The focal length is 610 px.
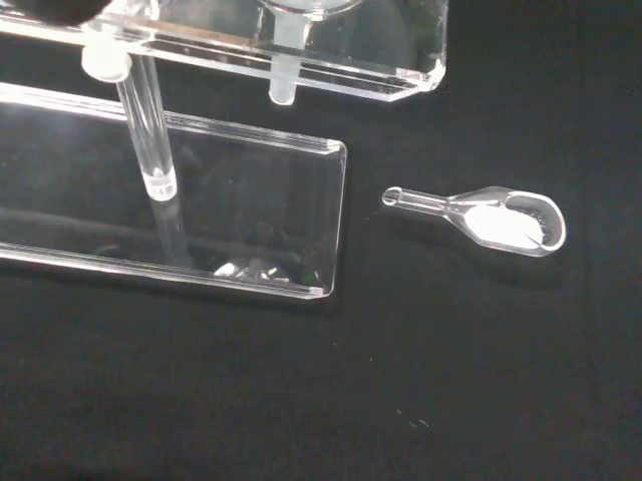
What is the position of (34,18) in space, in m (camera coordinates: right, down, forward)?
(-0.074, -0.057, 0.159)

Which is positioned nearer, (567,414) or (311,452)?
(311,452)

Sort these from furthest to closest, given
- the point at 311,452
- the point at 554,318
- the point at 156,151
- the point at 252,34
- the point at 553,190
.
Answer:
the point at 553,190, the point at 554,318, the point at 311,452, the point at 156,151, the point at 252,34

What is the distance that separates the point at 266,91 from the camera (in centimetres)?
37.2

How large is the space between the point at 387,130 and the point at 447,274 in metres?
0.096

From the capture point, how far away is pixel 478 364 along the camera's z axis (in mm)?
334

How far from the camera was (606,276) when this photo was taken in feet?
1.199

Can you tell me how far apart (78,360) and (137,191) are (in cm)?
9.3

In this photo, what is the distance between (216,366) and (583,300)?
0.212 metres

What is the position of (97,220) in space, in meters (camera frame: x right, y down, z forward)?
(-0.119, -0.011, 0.326)

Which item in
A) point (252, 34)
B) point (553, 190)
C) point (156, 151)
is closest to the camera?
point (252, 34)

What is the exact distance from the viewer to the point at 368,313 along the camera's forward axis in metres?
0.334

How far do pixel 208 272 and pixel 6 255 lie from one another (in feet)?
0.329

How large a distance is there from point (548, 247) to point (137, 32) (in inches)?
10.64

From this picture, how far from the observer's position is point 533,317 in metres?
0.349

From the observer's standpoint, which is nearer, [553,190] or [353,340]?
[353,340]

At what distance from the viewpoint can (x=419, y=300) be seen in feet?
1.119

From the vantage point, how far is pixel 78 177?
332mm

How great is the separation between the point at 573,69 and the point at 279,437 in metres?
0.306

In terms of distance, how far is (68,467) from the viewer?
28.5 cm

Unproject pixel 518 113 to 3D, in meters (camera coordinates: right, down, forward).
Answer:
(0.125, -0.082, 0.396)

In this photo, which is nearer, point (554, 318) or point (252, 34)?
point (252, 34)

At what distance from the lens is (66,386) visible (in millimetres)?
297
